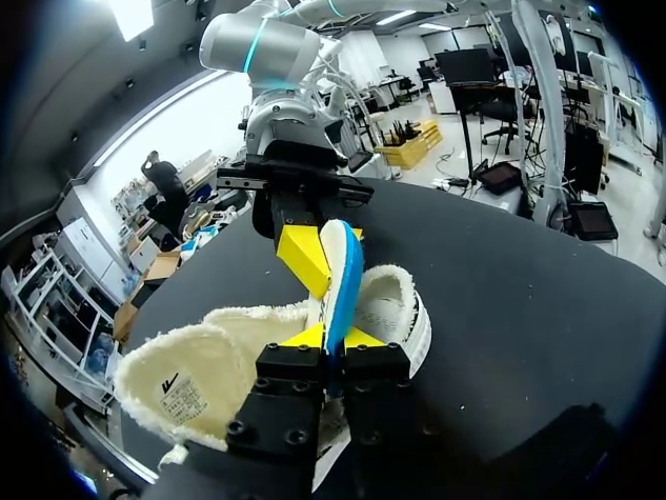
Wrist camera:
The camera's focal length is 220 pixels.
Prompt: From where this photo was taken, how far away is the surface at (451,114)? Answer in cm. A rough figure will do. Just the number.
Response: 306

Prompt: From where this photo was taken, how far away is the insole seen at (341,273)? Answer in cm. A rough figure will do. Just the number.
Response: 10

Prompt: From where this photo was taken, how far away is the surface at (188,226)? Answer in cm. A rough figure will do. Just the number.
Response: 119

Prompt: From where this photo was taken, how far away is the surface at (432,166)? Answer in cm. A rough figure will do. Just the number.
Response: 190

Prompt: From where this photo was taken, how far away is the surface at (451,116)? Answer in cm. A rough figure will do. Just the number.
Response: 298

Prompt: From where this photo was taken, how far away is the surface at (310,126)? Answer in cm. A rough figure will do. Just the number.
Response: 21

